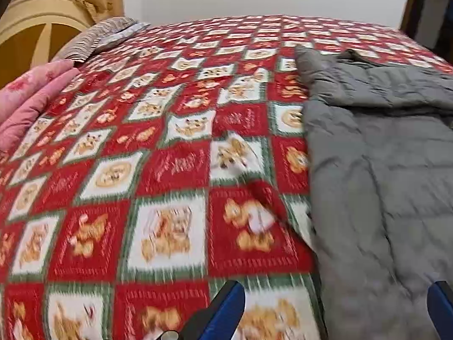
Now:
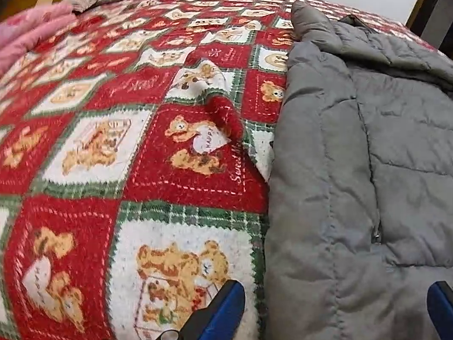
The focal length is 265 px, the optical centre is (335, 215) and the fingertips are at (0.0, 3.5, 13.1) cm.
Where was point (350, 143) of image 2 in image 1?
[368, 210]
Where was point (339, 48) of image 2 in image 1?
[345, 100]
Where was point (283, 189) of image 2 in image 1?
[327, 260]
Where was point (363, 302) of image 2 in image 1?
[387, 327]
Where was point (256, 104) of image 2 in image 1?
[287, 175]
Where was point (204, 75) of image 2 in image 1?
[236, 151]
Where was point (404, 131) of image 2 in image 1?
[409, 182]
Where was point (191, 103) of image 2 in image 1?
[234, 184]
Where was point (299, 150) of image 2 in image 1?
[333, 229]
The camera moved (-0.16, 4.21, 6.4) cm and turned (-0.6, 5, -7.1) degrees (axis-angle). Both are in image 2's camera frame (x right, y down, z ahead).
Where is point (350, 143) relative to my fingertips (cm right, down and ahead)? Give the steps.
In image 1: (368, 210)
Lens distortion: small
Without the rotation = (368, 210) rotated by (0.6, -5, 7.1) degrees = (345, 210)
Shift in y = 210 − 143 = 67 px
Pixels from centre = 210 − 215 = -5 px
Depth = (focal length × move down − pixels from centre × move ahead) ÷ shift = (265 × 4.21 − (-5) × 6.4) ÷ 67 = (1115.65 − (-32)) ÷ 67 = 1147.65 ÷ 67 = 17.1 cm
Right of the camera = (x − centre x) × depth ÷ focal length = (350 − 335) × 17.1 ÷ 265 = 1.0 cm
Down from the camera = (y − centre y) × depth ÷ focal length = (143 − 215) × 17.1 ÷ 265 = -4.6 cm
Offset = (right, down, depth) − fingertips = (1.0, -4.6, 17.1) − (0.0, 3.5, 13.1) = (1.0, -8.1, 4.0) cm
Between the fingers? no
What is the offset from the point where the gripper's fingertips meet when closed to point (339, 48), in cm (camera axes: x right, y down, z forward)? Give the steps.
In image 1: (345, 100)
Lens distortion: too large to triangulate
Depth by eye ≈ 26.5 cm
Right of the camera ≈ 0.4 cm
Down from the camera ≈ -19.4 cm
Offset = (right, down, depth) − fingertips = (0.4, -19.4, 26.5) − (0.0, 3.5, 13.1) = (0.4, -22.9, 13.4) cm
Between the fingers? no
